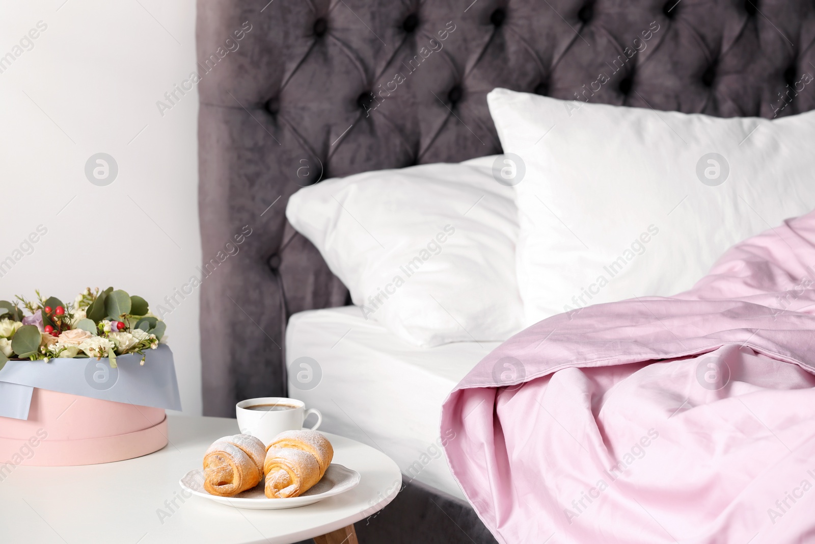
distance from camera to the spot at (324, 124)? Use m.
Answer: Approximately 1.77 meters.
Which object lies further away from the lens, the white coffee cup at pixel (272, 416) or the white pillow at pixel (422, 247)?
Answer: The white pillow.
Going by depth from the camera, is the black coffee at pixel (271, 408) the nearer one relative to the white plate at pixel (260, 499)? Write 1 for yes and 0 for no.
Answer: 0
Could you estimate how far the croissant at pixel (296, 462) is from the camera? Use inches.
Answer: Approximately 44 inches.
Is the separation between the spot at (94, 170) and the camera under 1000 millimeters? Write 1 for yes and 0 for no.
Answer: 0
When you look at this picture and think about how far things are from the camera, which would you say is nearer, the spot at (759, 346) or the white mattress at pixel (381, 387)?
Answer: The spot at (759, 346).
